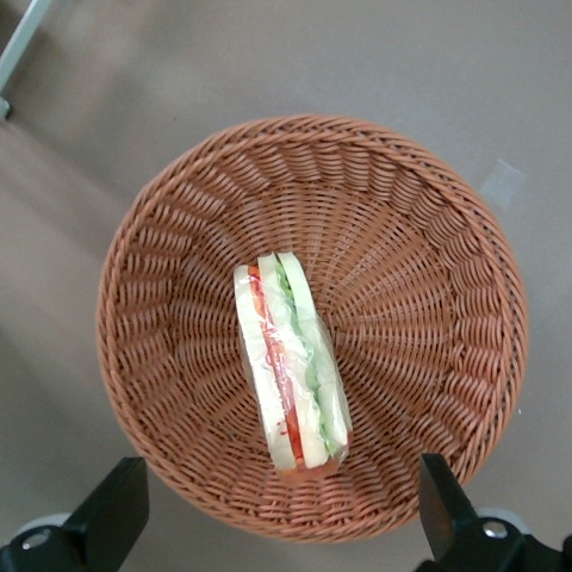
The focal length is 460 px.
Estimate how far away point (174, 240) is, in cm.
34.1
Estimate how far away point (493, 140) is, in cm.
34.0
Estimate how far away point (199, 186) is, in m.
0.32
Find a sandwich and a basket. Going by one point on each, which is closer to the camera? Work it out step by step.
Sandwich: at (291, 371), depth ~ 27.2 cm
Basket: at (168, 238), depth ~ 33.5 cm
Compare the depths: 27.2 < 33.5
Closer to the camera: sandwich
